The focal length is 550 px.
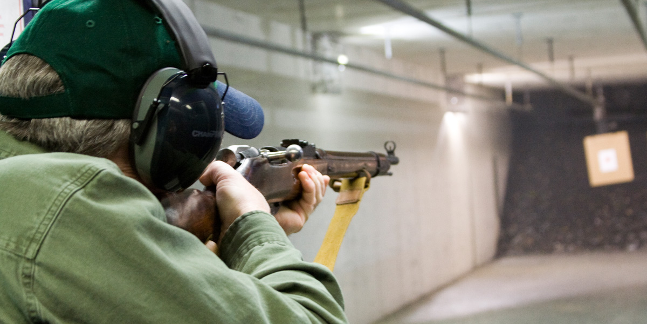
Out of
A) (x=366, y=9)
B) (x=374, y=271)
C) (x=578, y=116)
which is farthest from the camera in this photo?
(x=578, y=116)

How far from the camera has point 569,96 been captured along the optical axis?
1013 cm

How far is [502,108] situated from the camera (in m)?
9.46

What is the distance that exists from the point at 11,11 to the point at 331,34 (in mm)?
3368

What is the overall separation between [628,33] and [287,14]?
4032 millimetres

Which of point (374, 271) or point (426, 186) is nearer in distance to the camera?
point (374, 271)

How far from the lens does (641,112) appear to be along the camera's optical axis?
988 centimetres

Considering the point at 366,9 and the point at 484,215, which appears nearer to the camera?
the point at 366,9

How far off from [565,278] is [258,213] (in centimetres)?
675

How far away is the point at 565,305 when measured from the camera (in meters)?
5.28

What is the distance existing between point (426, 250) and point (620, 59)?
3.91 m

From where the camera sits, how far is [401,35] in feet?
16.1

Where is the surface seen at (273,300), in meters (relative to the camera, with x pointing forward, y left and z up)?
(0.61, 0.06, -0.15)

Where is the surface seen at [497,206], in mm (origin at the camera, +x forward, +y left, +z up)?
(9000, -2833, -714)

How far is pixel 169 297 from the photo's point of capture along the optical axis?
53cm

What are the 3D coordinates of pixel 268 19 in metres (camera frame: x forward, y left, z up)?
(3.52, 0.35, 0.91)

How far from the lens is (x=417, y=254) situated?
5918 mm

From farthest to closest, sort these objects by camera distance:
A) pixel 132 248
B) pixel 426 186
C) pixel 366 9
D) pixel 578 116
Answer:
pixel 578 116 > pixel 426 186 > pixel 366 9 > pixel 132 248

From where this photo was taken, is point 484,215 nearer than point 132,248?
No

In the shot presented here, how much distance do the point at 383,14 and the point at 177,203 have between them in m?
3.52

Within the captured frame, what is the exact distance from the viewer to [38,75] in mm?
604

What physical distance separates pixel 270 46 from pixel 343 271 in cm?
215

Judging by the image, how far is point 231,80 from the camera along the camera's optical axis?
307 cm
